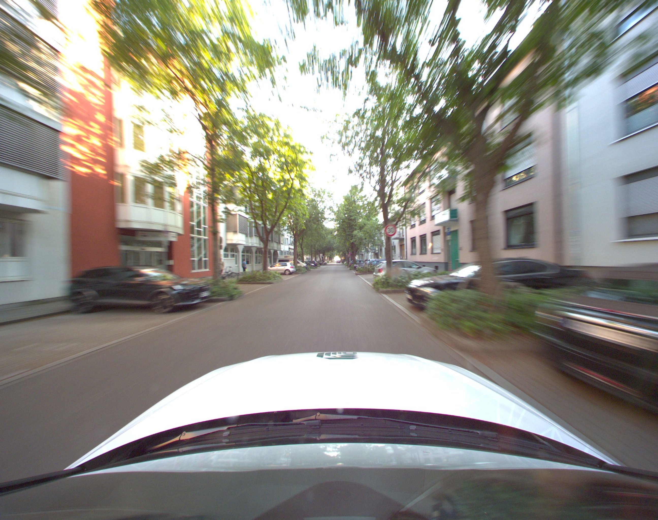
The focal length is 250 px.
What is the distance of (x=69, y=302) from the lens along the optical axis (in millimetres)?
9584

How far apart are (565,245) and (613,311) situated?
9.16 metres

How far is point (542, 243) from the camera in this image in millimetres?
10249

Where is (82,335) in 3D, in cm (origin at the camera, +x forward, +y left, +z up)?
(554, 564, -171)

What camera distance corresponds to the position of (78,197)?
35.8 ft

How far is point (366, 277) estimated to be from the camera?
20.4 meters

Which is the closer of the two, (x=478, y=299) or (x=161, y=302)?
(x=478, y=299)

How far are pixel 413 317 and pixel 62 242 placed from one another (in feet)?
45.2

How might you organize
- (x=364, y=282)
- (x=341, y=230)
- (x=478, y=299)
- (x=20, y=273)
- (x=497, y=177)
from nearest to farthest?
(x=497, y=177) → (x=478, y=299) → (x=20, y=273) → (x=364, y=282) → (x=341, y=230)

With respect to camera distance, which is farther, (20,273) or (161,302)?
(20,273)

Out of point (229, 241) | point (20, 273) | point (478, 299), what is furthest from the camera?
point (229, 241)

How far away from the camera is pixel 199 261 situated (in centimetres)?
2350

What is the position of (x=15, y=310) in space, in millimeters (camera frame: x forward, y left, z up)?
(8117, 10487, -1694)

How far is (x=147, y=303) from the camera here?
798 centimetres

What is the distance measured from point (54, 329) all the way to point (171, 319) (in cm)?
245

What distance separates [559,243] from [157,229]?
62.9 ft

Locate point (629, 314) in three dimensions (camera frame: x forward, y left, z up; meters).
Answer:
(2.21, -2.66, -0.50)

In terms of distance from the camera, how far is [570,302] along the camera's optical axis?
282 centimetres

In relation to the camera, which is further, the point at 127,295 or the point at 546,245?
the point at 546,245

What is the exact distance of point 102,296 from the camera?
7989 mm

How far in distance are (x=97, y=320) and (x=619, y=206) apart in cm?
1592

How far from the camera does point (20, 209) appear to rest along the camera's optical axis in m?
8.12

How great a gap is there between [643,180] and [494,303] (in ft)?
22.8
